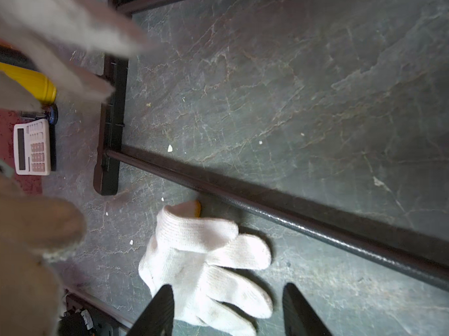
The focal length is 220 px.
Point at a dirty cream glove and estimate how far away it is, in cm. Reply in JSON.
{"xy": [195, 245], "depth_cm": 19.0}
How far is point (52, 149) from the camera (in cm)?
51.7
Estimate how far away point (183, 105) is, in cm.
26.0
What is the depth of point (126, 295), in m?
0.35
